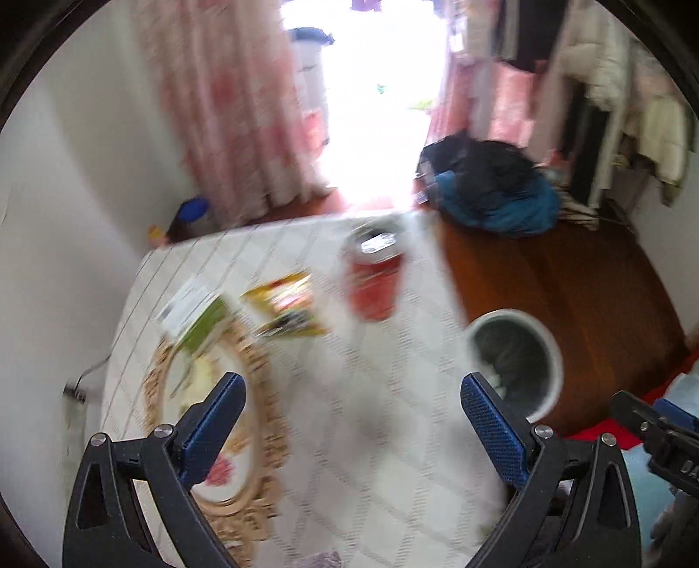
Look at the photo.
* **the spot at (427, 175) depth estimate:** 1.038 meters
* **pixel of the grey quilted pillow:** Not found
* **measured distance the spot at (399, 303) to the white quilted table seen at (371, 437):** 0.178 meters
